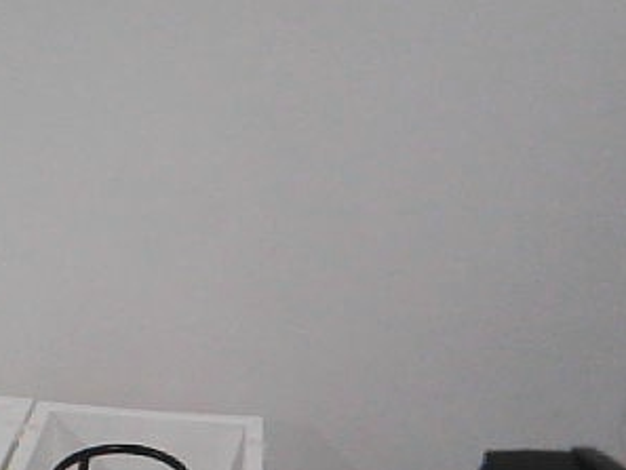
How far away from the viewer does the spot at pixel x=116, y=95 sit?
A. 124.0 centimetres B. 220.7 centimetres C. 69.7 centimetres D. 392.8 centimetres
C. 69.7 centimetres
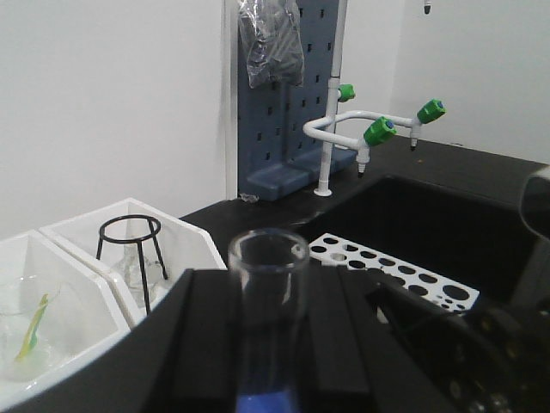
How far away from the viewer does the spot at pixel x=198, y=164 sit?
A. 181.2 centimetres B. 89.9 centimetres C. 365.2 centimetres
B. 89.9 centimetres
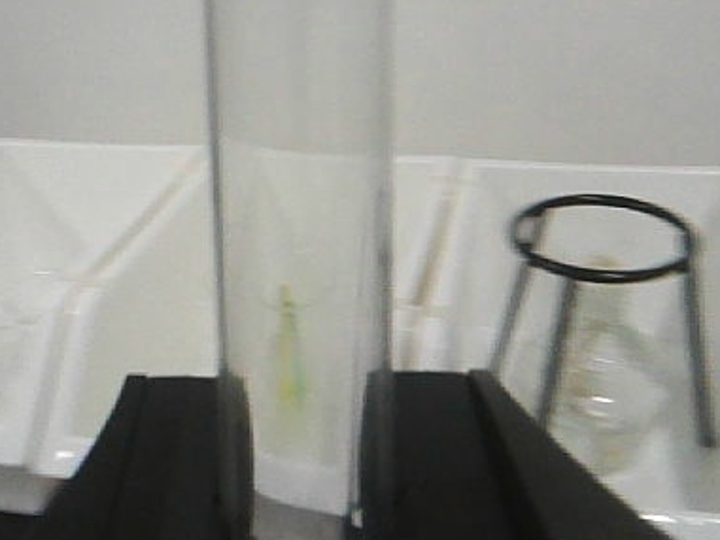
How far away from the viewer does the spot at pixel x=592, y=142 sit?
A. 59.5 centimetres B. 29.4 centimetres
A. 59.5 centimetres
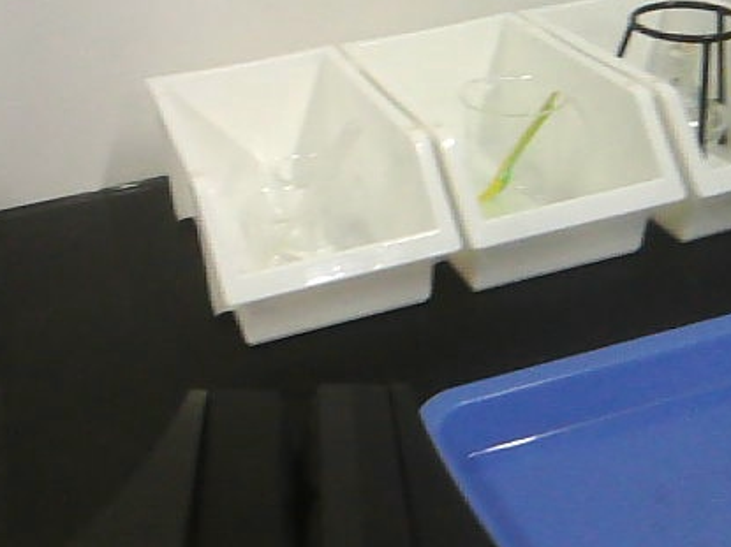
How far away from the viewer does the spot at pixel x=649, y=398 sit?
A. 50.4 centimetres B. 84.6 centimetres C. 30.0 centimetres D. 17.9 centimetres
A. 50.4 centimetres
